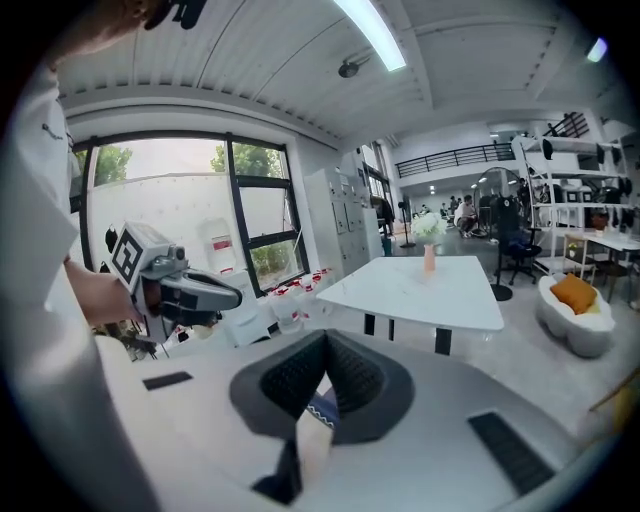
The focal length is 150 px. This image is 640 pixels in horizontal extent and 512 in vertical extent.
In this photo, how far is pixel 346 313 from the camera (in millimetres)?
1785

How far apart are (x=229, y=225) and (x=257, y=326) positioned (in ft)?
3.915

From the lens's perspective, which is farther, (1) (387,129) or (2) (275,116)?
(1) (387,129)

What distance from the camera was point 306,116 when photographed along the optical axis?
1900 mm

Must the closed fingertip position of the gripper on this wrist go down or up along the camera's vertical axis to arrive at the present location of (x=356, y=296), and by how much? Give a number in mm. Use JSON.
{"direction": "down", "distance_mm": 130}

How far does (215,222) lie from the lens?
103.1 centimetres

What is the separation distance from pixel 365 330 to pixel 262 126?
8.212ft

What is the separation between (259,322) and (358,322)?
1.026 metres

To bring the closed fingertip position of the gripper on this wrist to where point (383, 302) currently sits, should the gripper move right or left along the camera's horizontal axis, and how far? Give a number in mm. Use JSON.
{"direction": "right", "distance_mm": 219}

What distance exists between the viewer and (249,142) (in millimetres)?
1725

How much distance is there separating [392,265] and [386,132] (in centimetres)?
269.9

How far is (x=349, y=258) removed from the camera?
2158 millimetres

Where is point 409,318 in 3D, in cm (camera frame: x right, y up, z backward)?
(25.0, -19.7, -40.0)

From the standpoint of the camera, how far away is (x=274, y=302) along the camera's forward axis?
1546mm

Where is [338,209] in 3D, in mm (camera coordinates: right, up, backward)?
(165, 598, -2000)

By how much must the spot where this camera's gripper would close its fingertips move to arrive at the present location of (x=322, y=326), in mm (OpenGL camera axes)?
(-34, -734, -1417)

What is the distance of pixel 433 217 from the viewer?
591mm

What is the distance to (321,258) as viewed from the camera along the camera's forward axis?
7.365ft

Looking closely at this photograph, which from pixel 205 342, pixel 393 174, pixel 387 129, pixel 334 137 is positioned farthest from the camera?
pixel 393 174

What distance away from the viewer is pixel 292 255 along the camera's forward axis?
8.013 ft

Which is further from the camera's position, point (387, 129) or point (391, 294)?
point (387, 129)

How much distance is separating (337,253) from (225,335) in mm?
1595

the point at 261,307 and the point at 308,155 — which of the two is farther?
the point at 308,155

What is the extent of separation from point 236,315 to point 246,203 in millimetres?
1390

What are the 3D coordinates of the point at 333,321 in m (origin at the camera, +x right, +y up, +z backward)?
(0.084, -0.798, -1.671)

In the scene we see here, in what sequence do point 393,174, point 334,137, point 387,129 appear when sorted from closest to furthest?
point 387,129 < point 334,137 < point 393,174

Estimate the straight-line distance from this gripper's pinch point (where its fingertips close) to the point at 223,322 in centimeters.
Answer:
155.3
